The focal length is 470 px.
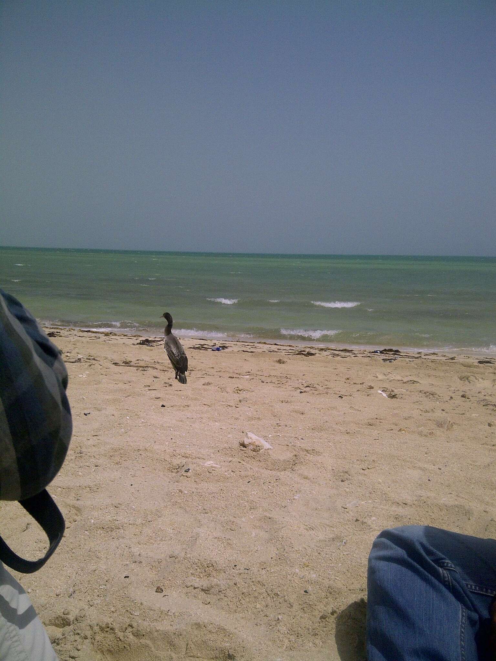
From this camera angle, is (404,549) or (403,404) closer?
(404,549)

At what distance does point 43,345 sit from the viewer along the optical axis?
3.42 ft

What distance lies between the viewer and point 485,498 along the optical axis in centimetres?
295

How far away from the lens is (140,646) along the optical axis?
70.5 inches

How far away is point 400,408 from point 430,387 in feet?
4.91

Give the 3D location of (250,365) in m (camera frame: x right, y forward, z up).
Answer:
(0.04, 7.54, -0.55)

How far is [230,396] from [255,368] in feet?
6.87

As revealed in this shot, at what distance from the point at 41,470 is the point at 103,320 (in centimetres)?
1271

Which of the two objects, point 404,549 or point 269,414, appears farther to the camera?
point 269,414

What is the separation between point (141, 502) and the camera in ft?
8.84

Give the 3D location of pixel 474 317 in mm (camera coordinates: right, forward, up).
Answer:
(7217, 15133, 428)

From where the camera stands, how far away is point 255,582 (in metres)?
2.12

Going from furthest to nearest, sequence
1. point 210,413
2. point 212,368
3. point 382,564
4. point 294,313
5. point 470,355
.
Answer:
point 294,313 → point 470,355 → point 212,368 → point 210,413 → point 382,564

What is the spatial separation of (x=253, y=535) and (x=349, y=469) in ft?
3.64

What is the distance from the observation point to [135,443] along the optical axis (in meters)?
3.47

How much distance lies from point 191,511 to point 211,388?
2940 millimetres

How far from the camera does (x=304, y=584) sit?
2.13m

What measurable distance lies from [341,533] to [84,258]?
235ft

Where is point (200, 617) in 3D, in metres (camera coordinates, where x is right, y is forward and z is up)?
(-0.19, 1.92, -1.16)

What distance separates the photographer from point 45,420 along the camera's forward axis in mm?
981

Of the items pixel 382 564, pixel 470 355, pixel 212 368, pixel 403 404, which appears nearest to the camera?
pixel 382 564

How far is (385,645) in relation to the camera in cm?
164

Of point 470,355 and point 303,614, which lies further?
point 470,355
